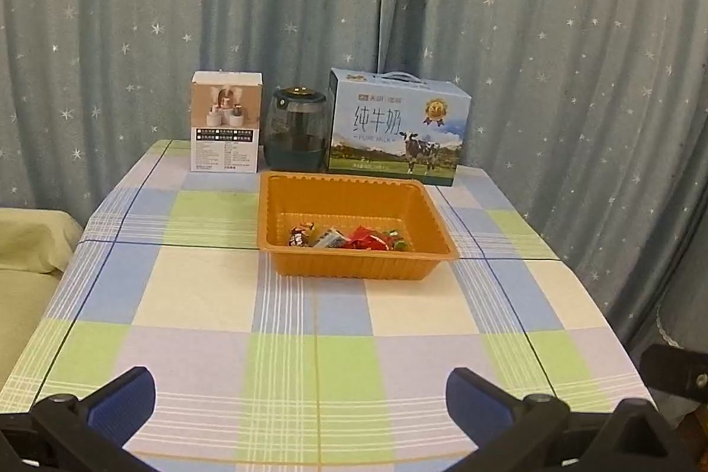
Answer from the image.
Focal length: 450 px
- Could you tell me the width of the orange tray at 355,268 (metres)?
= 0.271
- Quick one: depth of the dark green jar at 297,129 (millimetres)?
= 823
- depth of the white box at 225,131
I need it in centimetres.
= 81.5
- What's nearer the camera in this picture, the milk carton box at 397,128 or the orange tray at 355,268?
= orange tray
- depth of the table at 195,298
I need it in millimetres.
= 557
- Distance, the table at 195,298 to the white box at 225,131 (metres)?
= 0.393
